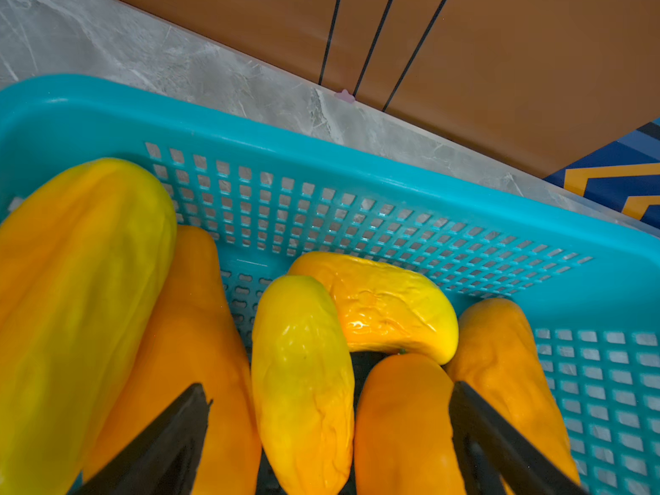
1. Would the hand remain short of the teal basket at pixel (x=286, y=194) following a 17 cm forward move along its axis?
No.
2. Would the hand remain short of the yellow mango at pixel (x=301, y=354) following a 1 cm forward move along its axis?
Yes.
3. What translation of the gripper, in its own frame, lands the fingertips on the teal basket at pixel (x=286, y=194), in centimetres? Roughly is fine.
Left by 2 cm, up by 4 cm and forward by 8 cm.
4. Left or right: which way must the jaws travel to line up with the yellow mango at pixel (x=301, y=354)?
Left.
